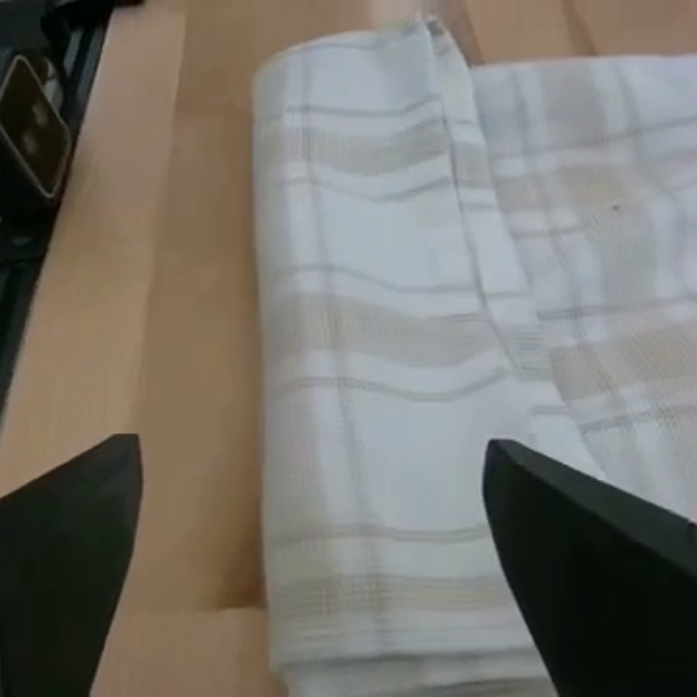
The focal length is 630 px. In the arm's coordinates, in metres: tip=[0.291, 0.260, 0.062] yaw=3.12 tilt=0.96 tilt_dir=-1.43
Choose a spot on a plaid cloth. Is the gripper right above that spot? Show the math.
Plaid cloth: pixel (384, 368)
Spot straight below the gripper: (345, 531)
Gap right in the picture ≈ 0.014 m
Gap up in the picture ≈ 0.048 m
Picture right, in the arm's axes = (cos(yaw), sin(yaw)) = (cos(3.12), sin(3.12)) = (-1.000, 0.022)
Picture up, in the arm's axes = (-sin(yaw), cos(yaw)) = (-0.022, -1.000)
Move = gap right × picture right + gap up × picture up = 0.014 × (-1.000, 0.022) + 0.048 × (-0.022, -1.000) = (-0.015, -0.048) m
Goal = tip + move = (0.291, 0.260) + (-0.015, -0.048) = (0.276, 0.212) m
Length of the move = √((-0.015)² + (-0.048)²) = 0.050 m
Lined up (within 0.02 m)? 0.050 ≥ 0.02, so no
